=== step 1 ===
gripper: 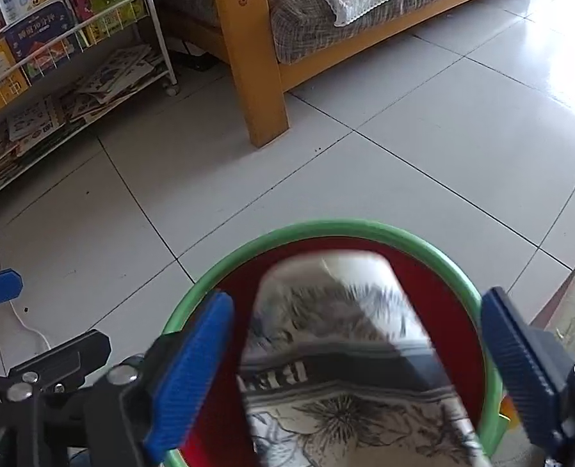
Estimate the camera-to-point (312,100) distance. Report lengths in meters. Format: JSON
{"estimate_m": 1.176}

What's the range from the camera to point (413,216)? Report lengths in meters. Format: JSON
{"estimate_m": 0.870}

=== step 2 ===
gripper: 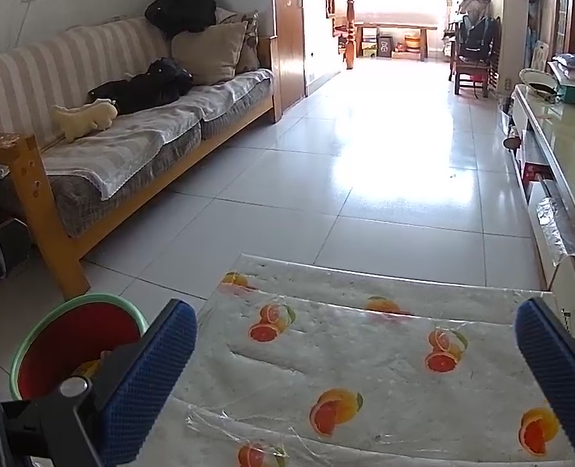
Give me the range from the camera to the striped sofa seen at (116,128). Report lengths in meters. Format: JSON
{"estimate_m": 1.591}

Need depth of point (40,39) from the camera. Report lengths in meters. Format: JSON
{"estimate_m": 1.590}

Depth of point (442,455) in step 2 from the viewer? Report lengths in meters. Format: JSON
{"estimate_m": 0.359}

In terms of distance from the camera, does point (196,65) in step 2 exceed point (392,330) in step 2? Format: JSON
{"estimate": true}

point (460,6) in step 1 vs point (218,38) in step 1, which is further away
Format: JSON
{"estimate": "point (460,6) in step 1"}

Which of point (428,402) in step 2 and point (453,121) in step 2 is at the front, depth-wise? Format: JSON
{"estimate": "point (428,402) in step 2"}

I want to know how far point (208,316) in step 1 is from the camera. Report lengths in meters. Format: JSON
{"estimate_m": 0.103}

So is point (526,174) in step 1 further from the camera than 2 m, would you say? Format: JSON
{"estimate": false}

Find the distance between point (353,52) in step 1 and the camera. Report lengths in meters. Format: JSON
{"estimate_m": 1.065}

